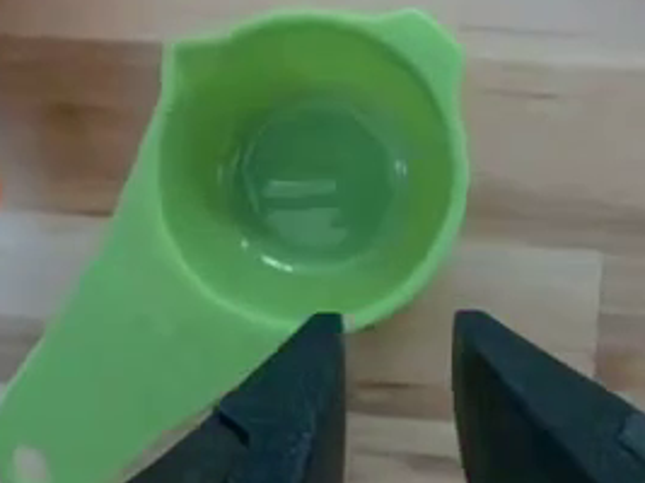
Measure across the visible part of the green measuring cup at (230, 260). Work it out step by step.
Actual span ≈ 5.7 cm
Opposite edges: (119, 207), (365, 325)
Span in the image = √((365 − 119)² + (325 − 207)²) = 273 px
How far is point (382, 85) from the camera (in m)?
0.17
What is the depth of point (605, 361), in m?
0.19
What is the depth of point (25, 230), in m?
0.20
